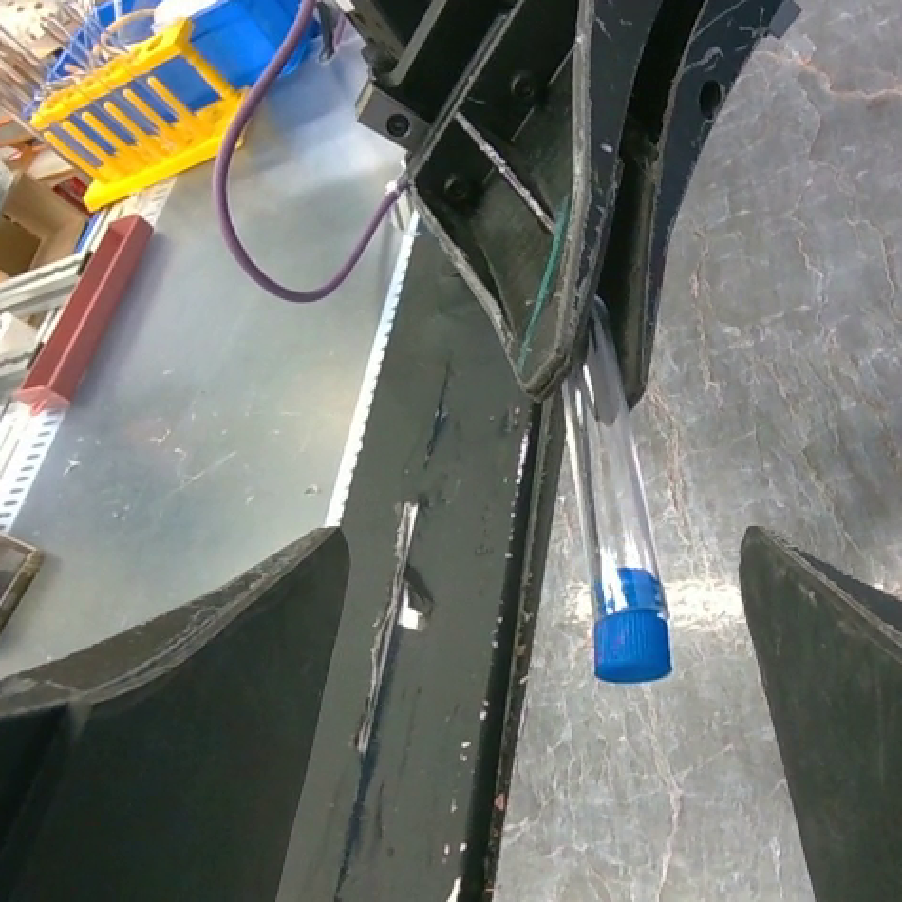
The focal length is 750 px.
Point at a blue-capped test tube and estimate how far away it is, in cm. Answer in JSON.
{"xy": [625, 583], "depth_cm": 12.2}
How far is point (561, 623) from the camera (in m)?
0.34
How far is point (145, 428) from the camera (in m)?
0.57
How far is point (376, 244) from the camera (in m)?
0.55
